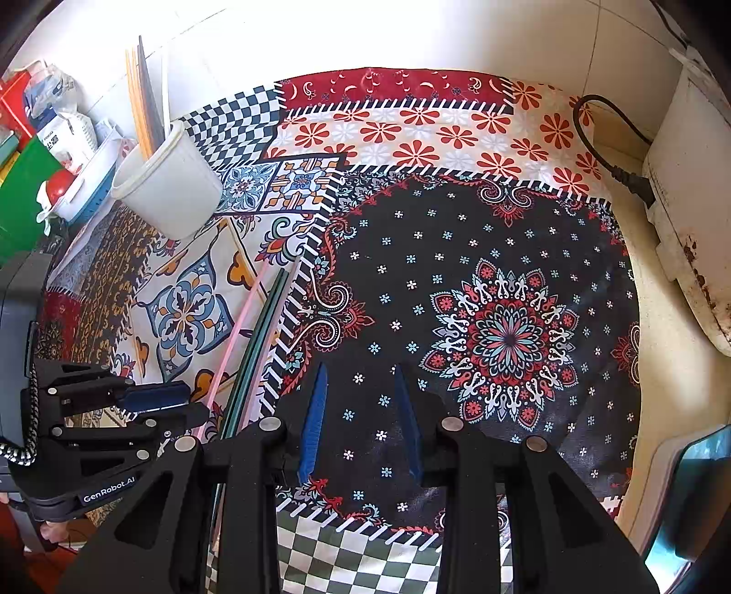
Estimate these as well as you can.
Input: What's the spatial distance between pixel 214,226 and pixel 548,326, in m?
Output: 0.283
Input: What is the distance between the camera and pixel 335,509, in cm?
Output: 13.4
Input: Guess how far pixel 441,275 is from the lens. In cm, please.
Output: 17.4
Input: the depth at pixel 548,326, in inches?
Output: 5.8
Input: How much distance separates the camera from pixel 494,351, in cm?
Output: 15.1
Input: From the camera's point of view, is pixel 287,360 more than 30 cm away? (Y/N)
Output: N.
